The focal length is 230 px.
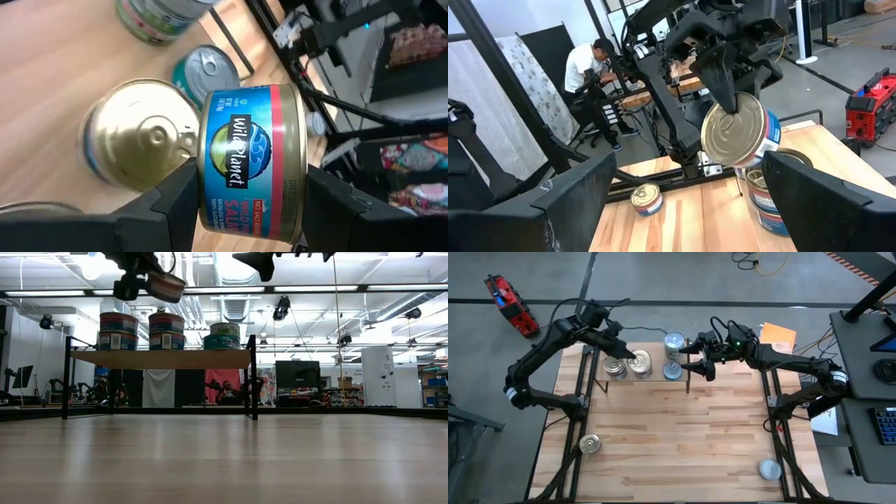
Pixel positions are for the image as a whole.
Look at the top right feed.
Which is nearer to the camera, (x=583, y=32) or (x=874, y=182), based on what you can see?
(x=874, y=182)

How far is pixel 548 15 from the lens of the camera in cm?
363.6

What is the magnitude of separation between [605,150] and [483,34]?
8.727 feet

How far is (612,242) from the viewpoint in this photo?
0.571 meters

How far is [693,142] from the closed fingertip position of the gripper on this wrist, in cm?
48.8

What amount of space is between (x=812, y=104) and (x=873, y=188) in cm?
246.9

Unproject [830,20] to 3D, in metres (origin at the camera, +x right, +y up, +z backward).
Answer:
(3.184, 2.053, -4.474)

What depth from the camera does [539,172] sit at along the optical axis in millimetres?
2878

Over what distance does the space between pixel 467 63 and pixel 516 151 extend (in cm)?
102.4

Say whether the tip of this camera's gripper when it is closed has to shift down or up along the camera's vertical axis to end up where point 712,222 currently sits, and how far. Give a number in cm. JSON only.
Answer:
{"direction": "down", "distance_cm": 21.0}

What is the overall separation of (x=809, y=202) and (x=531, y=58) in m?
4.028

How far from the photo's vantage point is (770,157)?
101 mm

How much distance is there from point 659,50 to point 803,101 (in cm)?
248.0

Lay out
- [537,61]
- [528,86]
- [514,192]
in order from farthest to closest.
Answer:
[537,61] → [528,86] → [514,192]

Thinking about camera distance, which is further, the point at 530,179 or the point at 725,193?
the point at 530,179

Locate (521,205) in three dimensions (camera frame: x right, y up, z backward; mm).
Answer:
(-39, -21, -59)

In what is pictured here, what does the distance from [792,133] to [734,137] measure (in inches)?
11.91

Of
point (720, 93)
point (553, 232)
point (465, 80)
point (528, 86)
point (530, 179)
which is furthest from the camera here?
point (528, 86)

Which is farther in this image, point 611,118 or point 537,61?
point 537,61

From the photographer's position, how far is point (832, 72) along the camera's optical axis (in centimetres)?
293.7

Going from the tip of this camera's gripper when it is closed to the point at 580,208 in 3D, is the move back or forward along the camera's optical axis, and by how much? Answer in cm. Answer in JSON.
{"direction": "back", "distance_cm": 3.5}

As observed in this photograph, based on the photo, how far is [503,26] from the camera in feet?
10.958

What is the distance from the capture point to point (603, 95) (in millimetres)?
1880

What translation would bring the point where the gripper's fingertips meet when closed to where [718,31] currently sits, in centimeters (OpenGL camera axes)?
(4.3, 12.2, -14.4)

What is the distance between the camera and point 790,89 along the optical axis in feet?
9.582

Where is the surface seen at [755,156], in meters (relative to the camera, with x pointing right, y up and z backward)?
(0.086, -0.033, -0.232)

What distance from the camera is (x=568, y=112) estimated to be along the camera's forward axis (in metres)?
3.775
